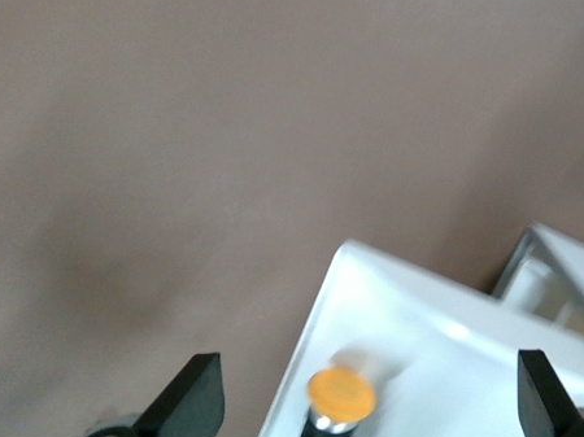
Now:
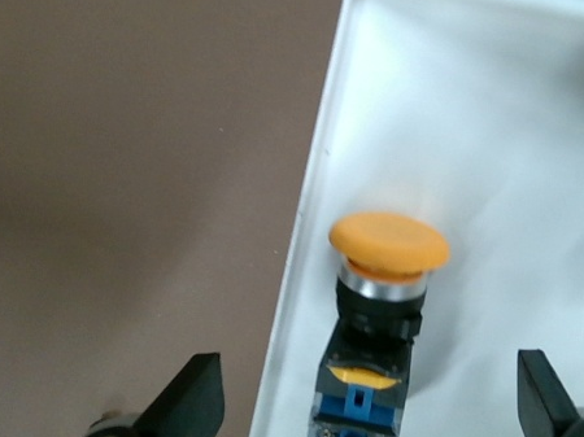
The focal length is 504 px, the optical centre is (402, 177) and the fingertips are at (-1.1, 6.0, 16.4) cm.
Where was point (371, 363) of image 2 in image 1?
out of view
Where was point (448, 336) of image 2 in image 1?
out of view
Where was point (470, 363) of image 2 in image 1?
out of view
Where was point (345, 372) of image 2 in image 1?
out of view
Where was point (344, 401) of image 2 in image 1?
out of view
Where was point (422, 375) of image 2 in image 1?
out of view
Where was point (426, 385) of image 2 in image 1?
out of view
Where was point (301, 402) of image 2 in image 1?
out of view
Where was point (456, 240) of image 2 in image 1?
[379, 392]
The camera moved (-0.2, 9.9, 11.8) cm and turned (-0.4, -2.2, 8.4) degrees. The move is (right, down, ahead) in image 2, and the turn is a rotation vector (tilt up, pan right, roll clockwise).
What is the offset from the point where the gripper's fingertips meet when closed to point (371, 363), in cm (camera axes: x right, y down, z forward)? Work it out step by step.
Match in image 1: out of view, so can't triangulate
Estimated depth: about 15.5 cm
Right of the camera = (x - centre x) * depth / focal length = (371 - 402) * 15.5 / 504 = -1.0 cm
Down from the camera = (y - centre y) * depth / focal length = (363 - 177) * 15.5 / 504 = 5.7 cm
Offset = (right, down, depth) - fingertips = (-1.0, 5.7, 15.5) - (-1.1, 6.0, 16.4) = (0.1, -0.3, -0.9) cm
Would closing now pinch that exact spot? yes
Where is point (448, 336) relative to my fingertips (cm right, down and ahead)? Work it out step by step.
Match in image 1: out of view, so can't triangulate
Estimated depth: about 19.7 cm
Right of the camera = (x - centre x) * depth / focal length = (448 - 402) * 19.7 / 504 = 1.8 cm
Down from the camera = (y - centre y) * depth / focal length = (336 - 177) * 19.7 / 504 = 6.2 cm
Offset = (right, down, depth) - fingertips = (1.8, 6.2, 19.7) - (-1.1, 6.0, 16.4) = (2.9, 0.2, 3.3) cm
Would closing now pinch that exact spot? no
